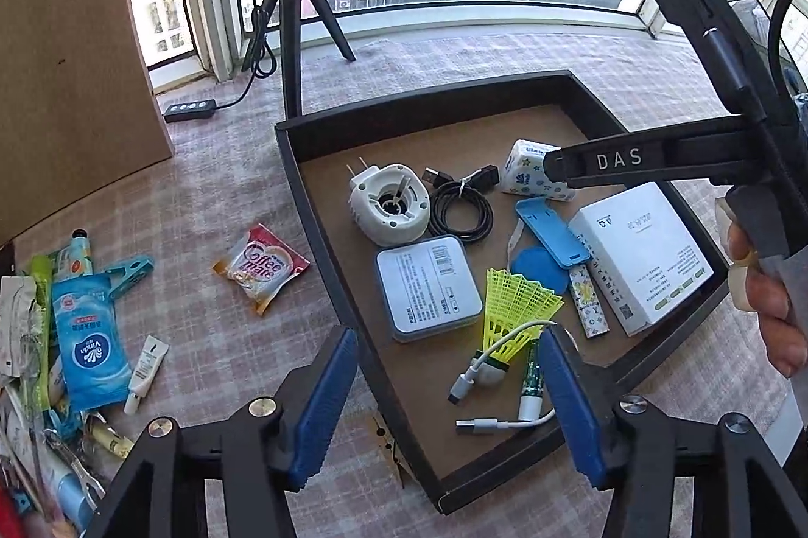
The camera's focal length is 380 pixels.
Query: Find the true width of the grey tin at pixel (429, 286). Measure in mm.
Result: 64mm
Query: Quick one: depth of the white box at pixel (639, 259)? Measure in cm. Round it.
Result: 29cm
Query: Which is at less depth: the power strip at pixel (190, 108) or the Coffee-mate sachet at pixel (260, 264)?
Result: the Coffee-mate sachet
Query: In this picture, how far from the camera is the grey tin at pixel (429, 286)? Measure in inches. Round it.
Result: 10in
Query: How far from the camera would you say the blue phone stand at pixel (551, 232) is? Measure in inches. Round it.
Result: 12in
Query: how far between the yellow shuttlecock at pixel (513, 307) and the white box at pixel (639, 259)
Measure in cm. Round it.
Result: 13cm
